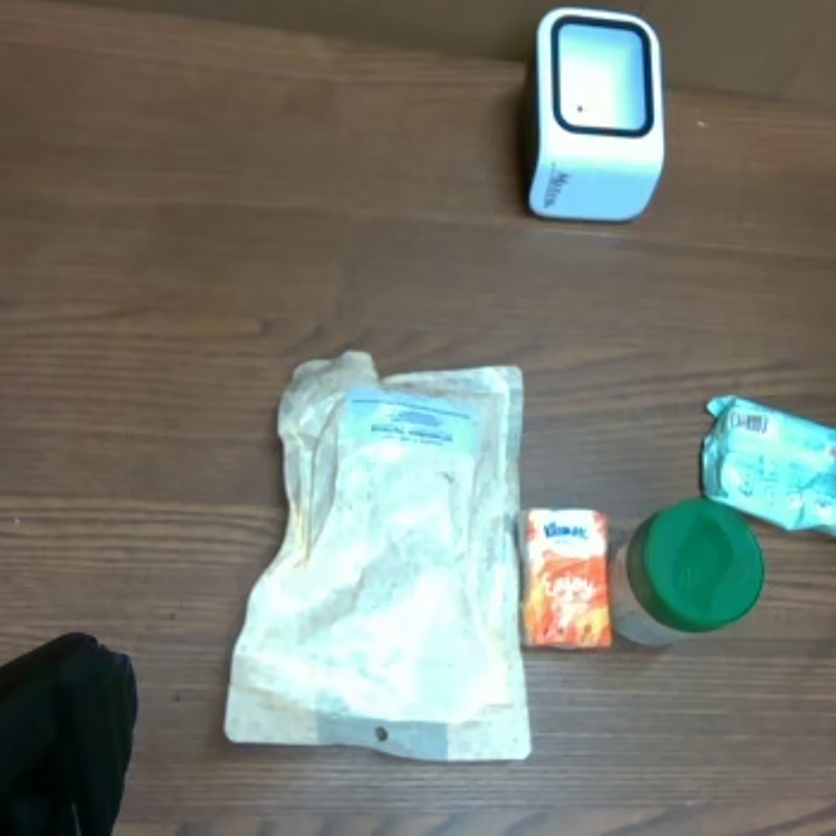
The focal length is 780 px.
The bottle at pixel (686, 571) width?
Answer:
approx. 80 millimetres
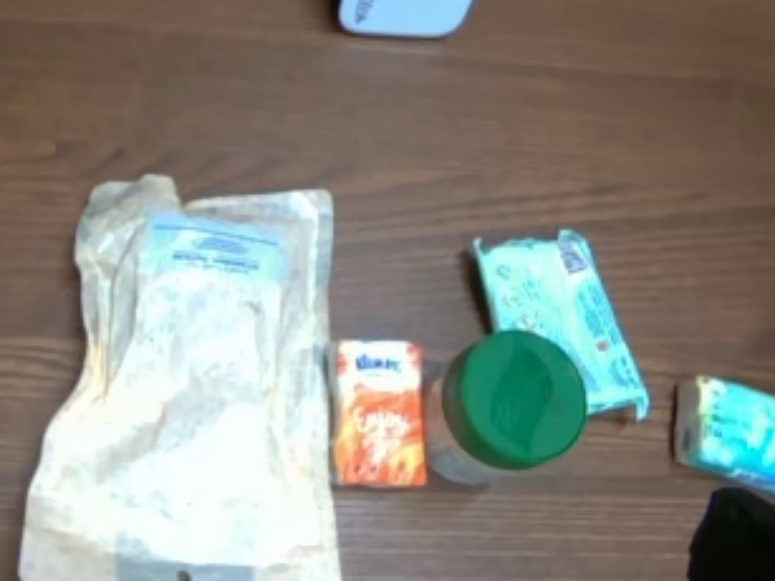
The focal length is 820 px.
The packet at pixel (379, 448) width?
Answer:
approx. 46 millimetres
